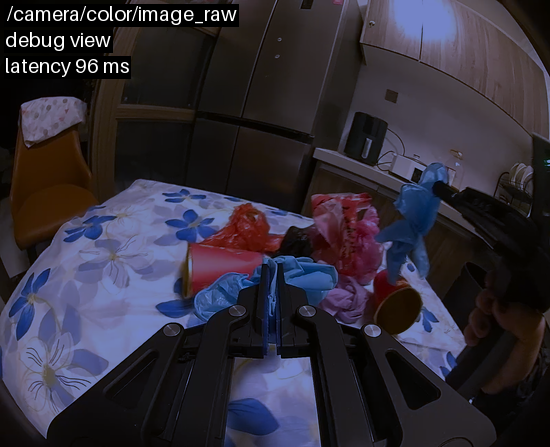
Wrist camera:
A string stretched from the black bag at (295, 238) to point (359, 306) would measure 12.1 cm.
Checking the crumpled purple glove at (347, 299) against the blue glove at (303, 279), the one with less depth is the blue glove.
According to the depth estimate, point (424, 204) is 19.0 cm from the camera.
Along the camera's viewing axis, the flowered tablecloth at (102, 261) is 19.4 cm out.
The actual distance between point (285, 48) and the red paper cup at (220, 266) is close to 99.6 cm.
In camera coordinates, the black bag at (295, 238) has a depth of 24.9 cm.
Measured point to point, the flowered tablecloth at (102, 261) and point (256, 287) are 22.5 cm apart.
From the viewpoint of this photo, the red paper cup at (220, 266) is 20.1 cm away.
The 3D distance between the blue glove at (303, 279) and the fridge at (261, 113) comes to 92.9 cm.
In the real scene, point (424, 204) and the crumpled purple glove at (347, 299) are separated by 14.6 cm, point to point.
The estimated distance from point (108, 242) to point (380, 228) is 101.3 cm.
